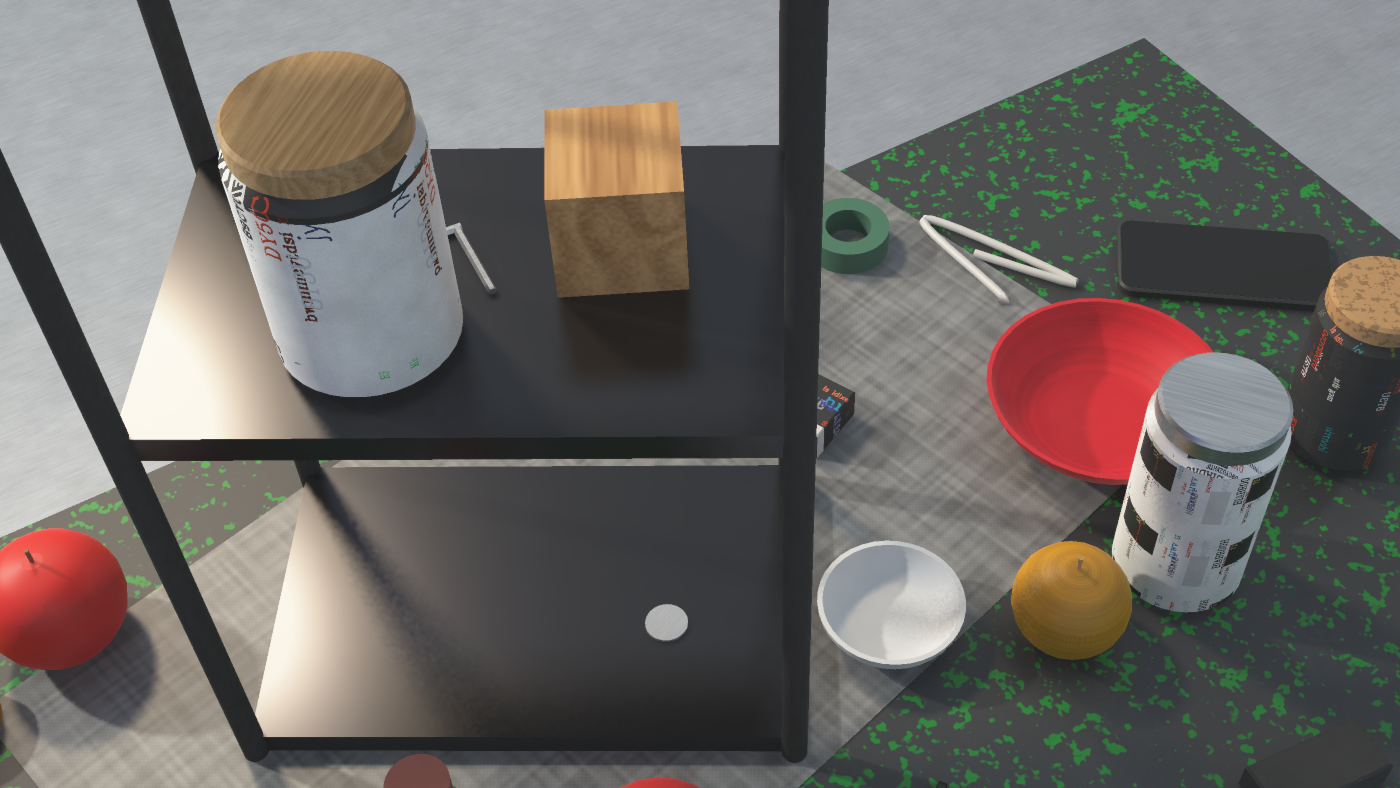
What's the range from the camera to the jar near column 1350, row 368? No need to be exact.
98 centimetres
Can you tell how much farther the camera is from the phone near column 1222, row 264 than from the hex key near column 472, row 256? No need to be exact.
35 centimetres
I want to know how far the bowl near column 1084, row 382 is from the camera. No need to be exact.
110 centimetres
